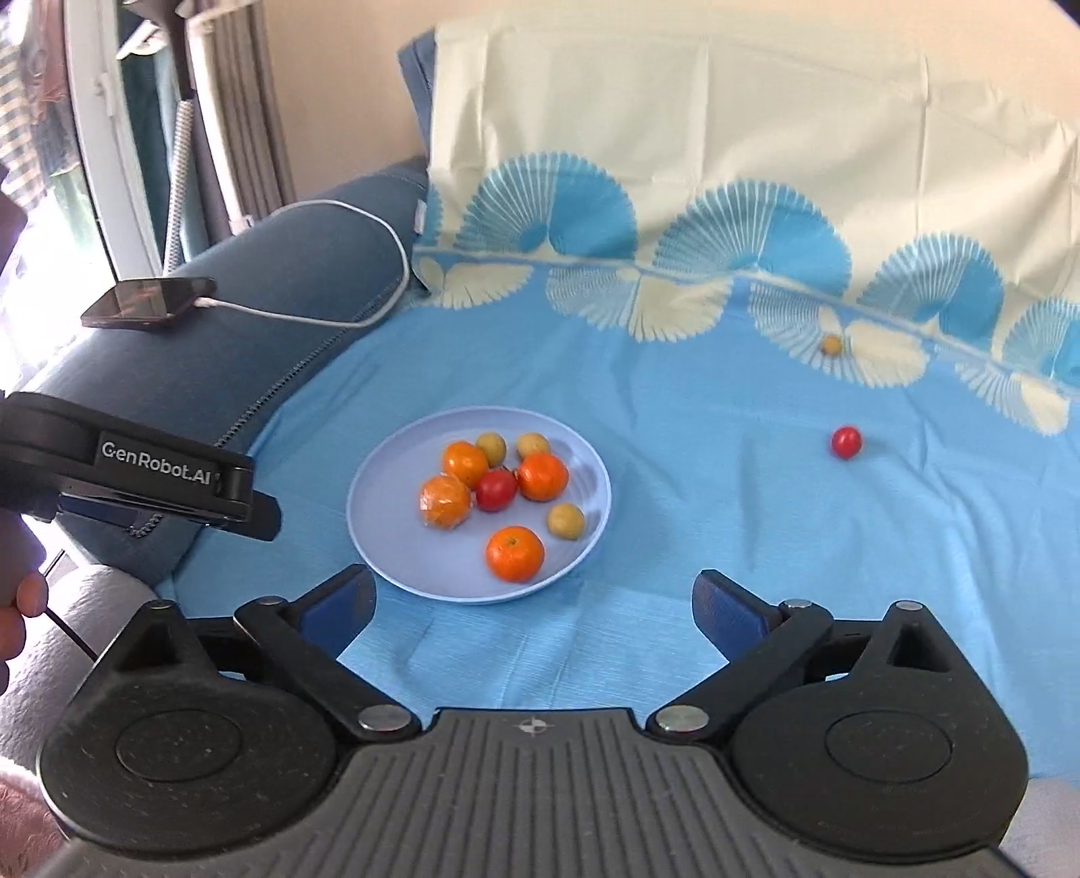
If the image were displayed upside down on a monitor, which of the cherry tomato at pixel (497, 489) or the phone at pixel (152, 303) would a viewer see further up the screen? the cherry tomato
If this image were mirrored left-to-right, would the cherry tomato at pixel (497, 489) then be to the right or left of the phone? left
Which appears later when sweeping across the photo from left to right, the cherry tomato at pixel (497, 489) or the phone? the cherry tomato
